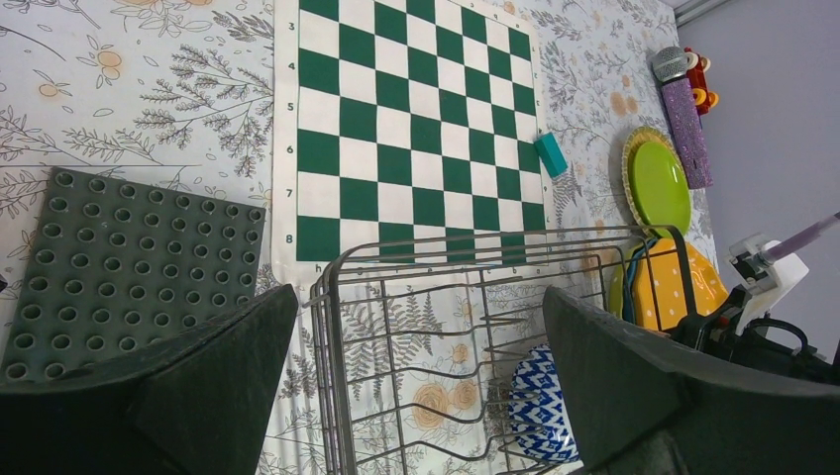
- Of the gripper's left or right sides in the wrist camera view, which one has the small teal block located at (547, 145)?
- Right
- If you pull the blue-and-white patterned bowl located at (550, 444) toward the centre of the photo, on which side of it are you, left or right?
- Left
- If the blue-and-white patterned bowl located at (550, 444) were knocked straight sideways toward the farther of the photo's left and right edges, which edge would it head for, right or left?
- Left
